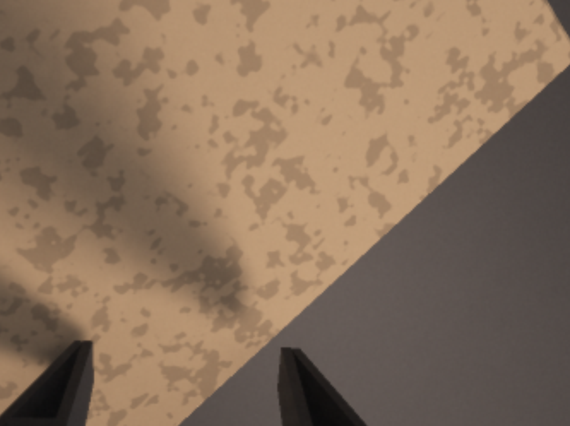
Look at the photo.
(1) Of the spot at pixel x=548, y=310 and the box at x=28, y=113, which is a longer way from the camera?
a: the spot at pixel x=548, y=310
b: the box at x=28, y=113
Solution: a
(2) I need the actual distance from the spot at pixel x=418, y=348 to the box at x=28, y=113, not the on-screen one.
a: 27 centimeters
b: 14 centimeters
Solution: b
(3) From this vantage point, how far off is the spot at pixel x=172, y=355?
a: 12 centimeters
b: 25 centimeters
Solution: a
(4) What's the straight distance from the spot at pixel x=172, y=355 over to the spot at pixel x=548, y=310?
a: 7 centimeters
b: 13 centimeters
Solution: b
